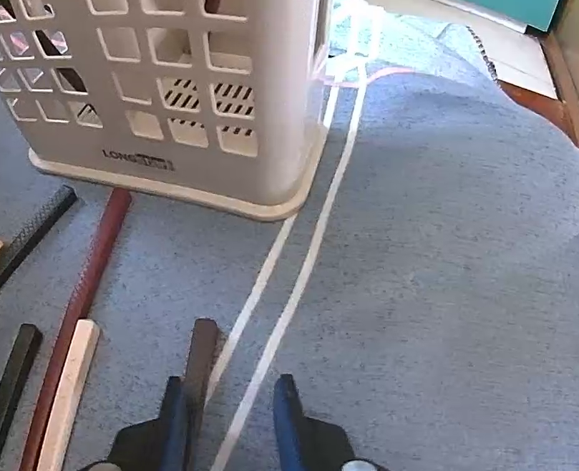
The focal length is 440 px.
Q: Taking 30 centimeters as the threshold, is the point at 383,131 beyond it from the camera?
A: no
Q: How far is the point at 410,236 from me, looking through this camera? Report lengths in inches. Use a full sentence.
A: The range from the camera to the point at 410,236 is 7 inches.
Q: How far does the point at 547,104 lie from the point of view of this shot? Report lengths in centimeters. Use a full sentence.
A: The point at 547,104 sits 25 centimeters from the camera.
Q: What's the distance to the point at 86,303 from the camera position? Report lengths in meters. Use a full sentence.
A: The point at 86,303 is at a depth of 0.15 meters.
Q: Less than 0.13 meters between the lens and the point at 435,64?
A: no
